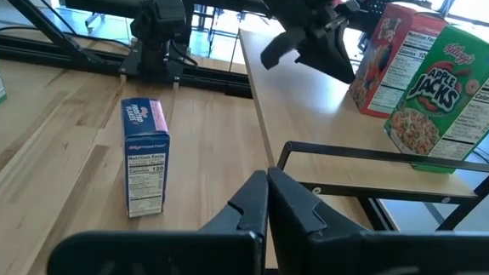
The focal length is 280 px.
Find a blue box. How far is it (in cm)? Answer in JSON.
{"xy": [145, 146], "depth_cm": 26.8}
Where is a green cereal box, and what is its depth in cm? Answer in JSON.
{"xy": [453, 104], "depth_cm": 23.3}
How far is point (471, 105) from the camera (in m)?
0.223
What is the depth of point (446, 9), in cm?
353.2
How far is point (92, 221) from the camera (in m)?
0.311
